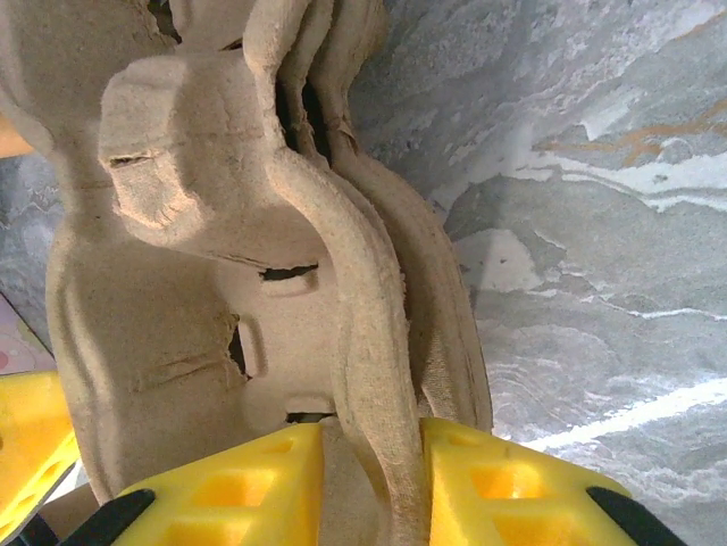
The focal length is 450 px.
[request] Depth estimate for the spot at pixel (673,317), please. (in cm) Leave out the unit.
[reply] 11.2
[request] how far between the spot at pixel (576,163) and the spot at pixel (673,317)
(in cm) Leave out the unit.
[reply] 4.7
[request] Nearer to camera: the spot at pixel (66,226), or the spot at pixel (432,371)?
[reply] spot at pixel (432,371)
[request] Quick one: depth of the spot at pixel (105,254) in cm? Leave out the unit.
[reply] 11.7
[request] Tell me the distance from the camera to the spot at pixel (576,163). (in cm) Leave out the unit.
[reply] 11.5
[request] What's the camera's distance to the spot at pixel (51,117) in cm? Leave out the unit.
[reply] 11.9
[request] Camera distance of the spot at pixel (629,100) in cm? Leave out the unit.
[reply] 10.5
[request] need distance the spot at pixel (51,117) to the spot at pixel (66,226)
(in cm) Leave out the unit.
[reply] 3.1
